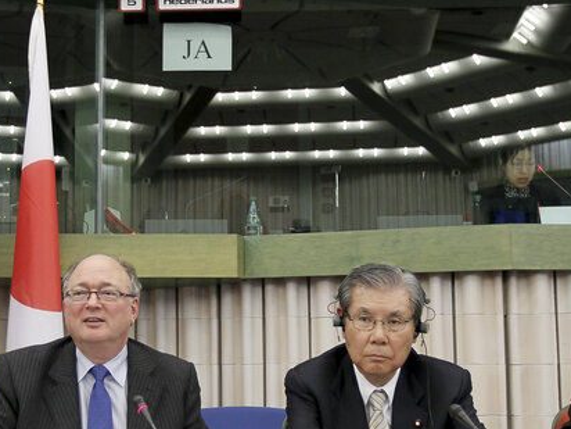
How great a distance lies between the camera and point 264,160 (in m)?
4.65

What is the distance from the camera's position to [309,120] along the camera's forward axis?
4.65m

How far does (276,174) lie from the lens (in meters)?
4.65

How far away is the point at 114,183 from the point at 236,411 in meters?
1.52

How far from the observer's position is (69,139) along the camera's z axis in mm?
4550

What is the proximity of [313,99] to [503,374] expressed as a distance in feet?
5.26

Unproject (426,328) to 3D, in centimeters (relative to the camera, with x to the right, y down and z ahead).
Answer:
(41, 33, 276)

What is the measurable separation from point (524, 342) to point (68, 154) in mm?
2330

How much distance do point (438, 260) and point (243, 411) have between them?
1333mm

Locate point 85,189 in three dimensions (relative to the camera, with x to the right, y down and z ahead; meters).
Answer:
(-0.97, -0.12, 4.55)

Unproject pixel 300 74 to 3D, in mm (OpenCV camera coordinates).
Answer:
(72, -701, 4713)

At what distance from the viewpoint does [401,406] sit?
2695 millimetres

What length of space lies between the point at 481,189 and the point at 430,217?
274 millimetres

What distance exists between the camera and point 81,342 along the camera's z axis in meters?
2.67

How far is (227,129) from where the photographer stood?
183 inches

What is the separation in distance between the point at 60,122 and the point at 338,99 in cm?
137

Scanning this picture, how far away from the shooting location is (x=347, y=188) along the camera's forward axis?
4607mm

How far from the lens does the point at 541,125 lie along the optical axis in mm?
4498
